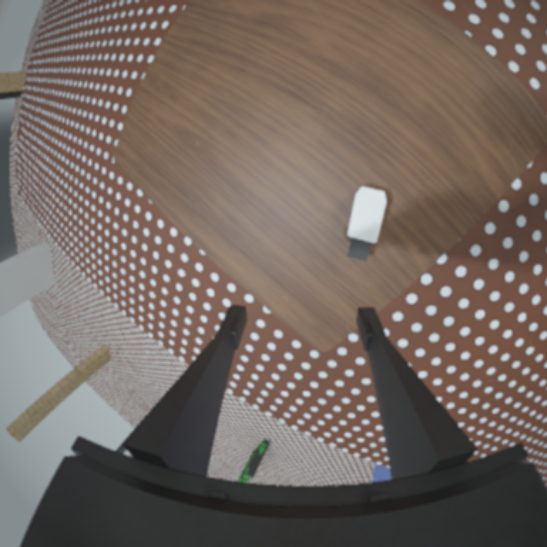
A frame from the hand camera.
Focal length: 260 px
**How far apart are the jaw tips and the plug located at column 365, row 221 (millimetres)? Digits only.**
93

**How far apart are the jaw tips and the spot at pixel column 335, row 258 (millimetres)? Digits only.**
100

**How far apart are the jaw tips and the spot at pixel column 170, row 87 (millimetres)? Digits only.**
259

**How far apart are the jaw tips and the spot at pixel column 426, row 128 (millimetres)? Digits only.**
160

